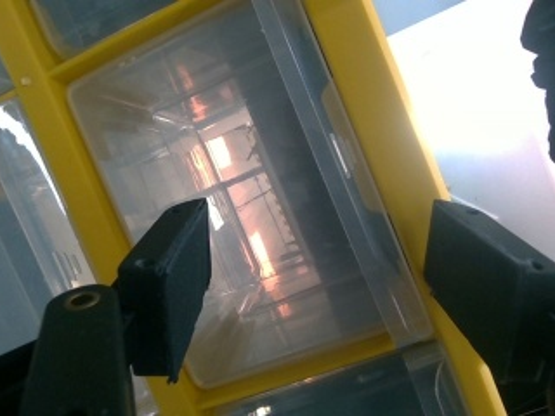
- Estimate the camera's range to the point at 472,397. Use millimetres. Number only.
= 107
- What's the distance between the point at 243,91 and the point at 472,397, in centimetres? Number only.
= 11.4
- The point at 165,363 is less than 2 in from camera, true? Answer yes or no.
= no
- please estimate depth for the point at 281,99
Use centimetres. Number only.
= 11.6
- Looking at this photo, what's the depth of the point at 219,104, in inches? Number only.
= 4.7
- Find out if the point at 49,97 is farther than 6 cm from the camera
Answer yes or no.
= yes
